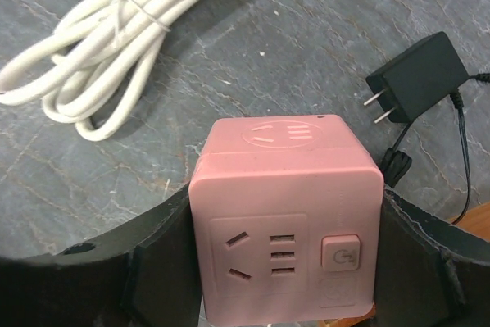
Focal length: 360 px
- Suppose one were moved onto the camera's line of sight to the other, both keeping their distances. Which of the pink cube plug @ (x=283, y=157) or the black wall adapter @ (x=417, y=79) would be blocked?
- the black wall adapter
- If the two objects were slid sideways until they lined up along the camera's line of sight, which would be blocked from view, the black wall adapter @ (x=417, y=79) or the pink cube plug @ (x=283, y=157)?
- the black wall adapter
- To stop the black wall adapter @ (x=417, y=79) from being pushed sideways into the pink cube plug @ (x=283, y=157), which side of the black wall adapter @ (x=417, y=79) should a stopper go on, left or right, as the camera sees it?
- left
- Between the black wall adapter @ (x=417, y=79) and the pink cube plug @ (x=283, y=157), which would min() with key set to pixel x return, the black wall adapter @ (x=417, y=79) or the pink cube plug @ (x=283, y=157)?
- the pink cube plug
